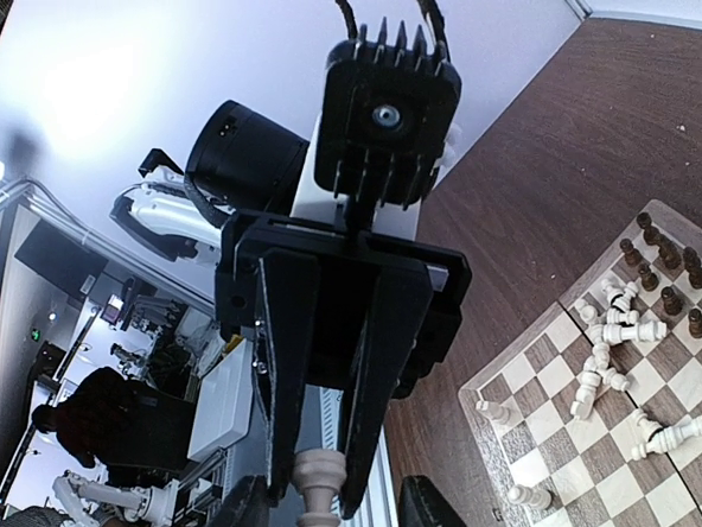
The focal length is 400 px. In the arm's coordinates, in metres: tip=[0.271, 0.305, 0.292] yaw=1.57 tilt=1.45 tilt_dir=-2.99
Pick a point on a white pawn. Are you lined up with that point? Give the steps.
White pawn: at (318, 475)
Where the gripper would land if lowered straight down: (334, 497)
Offset right in the image ≈ 0.001 m
Offset up in the image ≈ 0.005 m
Image right, in the arm's axes = (cos(yaw), sin(yaw)) = (cos(1.57), sin(1.57)) = (0.001, 1.000)
Image up, in the arm's axes = (-sin(yaw), cos(yaw)) = (-1.000, 0.001)
Move = offset right × image right + offset up × image up = 0.001 × (0.001, 1.000) + 0.005 × (-1.000, 0.001) = (-0.005, 0.001) m
Target = tip + move = (0.271, 0.305) + (-0.005, 0.001) = (0.266, 0.306) m
Distance to move = √((-0.005)² + 0.001²) = 0.005 m
Lined up (within 0.02 m)? 0.005 < 0.02, so yes
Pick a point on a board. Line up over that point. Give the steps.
Board: at (621, 513)
Where the gripper would land if lowered straight down: (334, 497)
Offset right in the image ≈ 0.012 m
Offset up in the image ≈ 0.026 m (as if seen from straight overhead; perspective puts the point's pixel below the landing spot)
Image right, in the arm's axes = (cos(yaw), sin(yaw)) = (cos(1.57), sin(1.57)) = (0.001, 1.000)
Image up, in the arm's axes = (-sin(yaw), cos(yaw)) = (-1.000, 0.001)
Move = offset right × image right + offset up × image up = 0.012 × (0.001, 1.000) + 0.026 × (-1.000, 0.001) = (-0.026, 0.012) m
Target = tip + move = (0.271, 0.305) + (-0.026, 0.012) = (0.245, 0.317) m
Distance to move = √((-0.026)² + 0.012²) = 0.029 m
Lined up before moving (within 0.02 m)? 0.029 ≥ 0.02, so no
